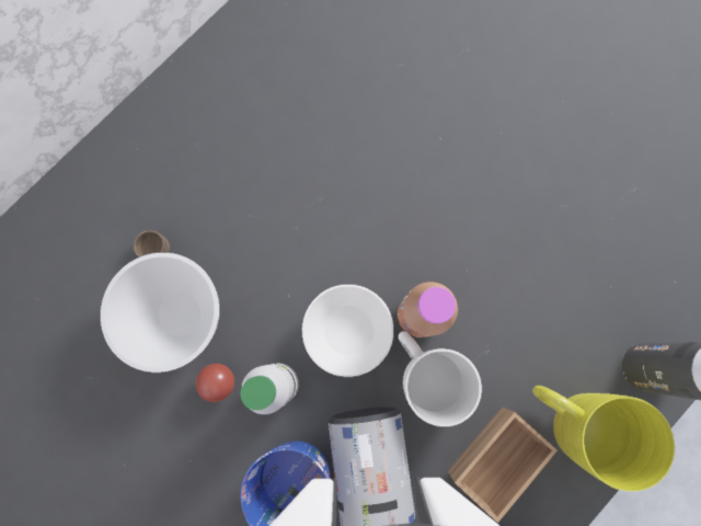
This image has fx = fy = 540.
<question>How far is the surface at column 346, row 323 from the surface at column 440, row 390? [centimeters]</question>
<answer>~12.5 centimeters</answer>
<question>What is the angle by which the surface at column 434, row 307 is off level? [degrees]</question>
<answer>~0°</answer>
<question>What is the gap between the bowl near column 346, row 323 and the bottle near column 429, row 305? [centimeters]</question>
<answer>~0.8 centimeters</answer>
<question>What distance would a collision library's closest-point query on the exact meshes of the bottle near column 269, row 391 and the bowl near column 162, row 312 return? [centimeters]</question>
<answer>~5.3 centimeters</answer>
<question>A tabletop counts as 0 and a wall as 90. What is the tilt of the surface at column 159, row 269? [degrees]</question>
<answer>~64°</answer>
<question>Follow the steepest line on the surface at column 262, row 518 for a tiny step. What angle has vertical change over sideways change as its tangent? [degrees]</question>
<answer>~86°</answer>
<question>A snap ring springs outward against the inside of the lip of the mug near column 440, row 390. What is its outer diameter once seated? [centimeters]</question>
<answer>~6.8 centimeters</answer>
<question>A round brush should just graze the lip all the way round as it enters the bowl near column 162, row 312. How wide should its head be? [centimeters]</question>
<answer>~11.2 centimeters</answer>
